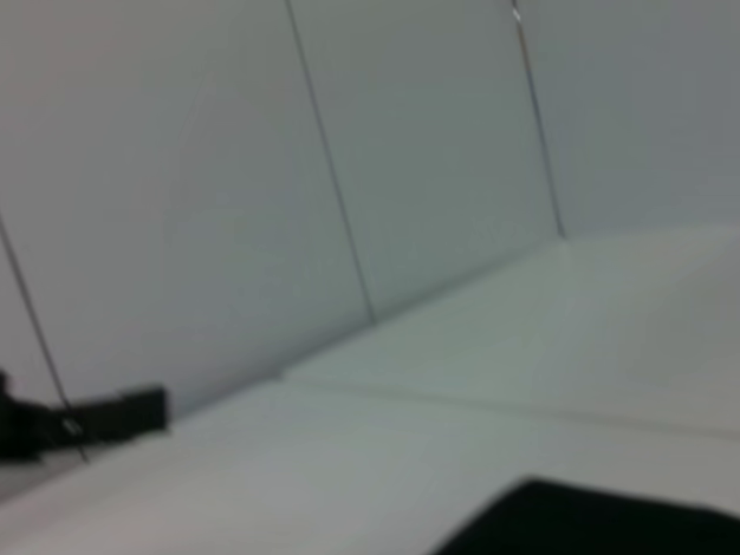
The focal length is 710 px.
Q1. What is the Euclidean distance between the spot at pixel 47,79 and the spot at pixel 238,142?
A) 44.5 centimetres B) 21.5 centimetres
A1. B

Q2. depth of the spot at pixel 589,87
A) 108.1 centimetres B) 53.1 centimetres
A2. A

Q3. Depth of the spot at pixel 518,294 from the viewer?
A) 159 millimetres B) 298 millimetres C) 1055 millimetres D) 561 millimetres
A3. C

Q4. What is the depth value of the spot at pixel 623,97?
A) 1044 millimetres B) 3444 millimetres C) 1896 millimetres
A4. A

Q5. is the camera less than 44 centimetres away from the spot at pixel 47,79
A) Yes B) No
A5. B

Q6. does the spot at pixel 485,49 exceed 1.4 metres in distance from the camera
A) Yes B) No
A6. B

